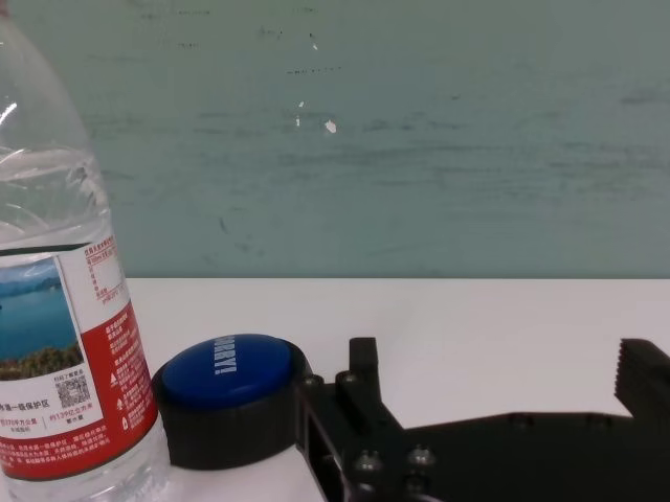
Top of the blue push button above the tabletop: 4.0 cm
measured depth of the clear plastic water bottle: 23.5 cm
